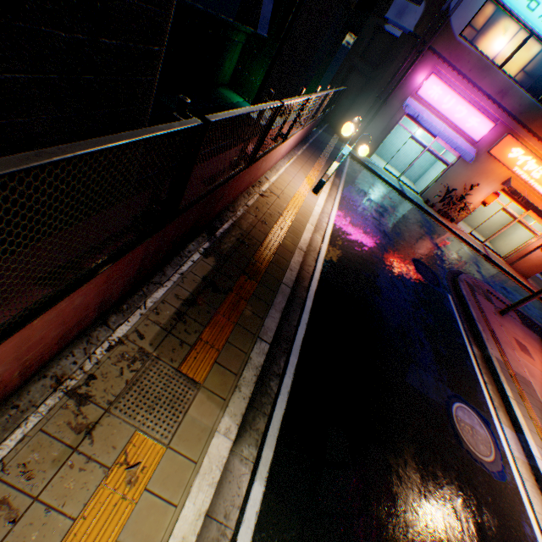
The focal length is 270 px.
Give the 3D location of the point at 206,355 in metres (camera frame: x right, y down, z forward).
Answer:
(-0.81, 1.05, 3.39)

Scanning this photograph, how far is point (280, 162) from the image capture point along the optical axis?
9023 mm

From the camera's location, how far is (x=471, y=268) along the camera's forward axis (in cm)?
1388

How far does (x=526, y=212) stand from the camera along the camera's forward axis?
55.9 ft

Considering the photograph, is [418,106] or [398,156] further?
[398,156]

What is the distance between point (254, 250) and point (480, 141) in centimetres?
1770

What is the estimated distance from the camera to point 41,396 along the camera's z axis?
7.79ft

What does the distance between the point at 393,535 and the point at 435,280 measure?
8622 millimetres

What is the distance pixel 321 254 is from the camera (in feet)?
22.8

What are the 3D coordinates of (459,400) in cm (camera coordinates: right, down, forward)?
(412, 284, 592)

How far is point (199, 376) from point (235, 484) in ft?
3.82

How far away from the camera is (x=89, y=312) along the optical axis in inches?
104

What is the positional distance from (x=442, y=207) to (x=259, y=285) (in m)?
18.4

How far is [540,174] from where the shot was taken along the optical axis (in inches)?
614

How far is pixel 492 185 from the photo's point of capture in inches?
656

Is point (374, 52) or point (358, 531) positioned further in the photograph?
point (374, 52)

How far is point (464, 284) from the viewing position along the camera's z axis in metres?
10.9

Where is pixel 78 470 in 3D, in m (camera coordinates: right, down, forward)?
(-1.57, 1.63, 2.21)

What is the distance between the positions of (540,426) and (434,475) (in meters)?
4.64

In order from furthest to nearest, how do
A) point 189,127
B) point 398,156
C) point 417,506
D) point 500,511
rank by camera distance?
1. point 398,156
2. point 500,511
3. point 417,506
4. point 189,127

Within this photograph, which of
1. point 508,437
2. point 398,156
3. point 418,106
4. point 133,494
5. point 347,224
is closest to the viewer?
point 133,494

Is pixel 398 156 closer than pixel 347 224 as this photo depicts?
No

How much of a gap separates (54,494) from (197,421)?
1198mm
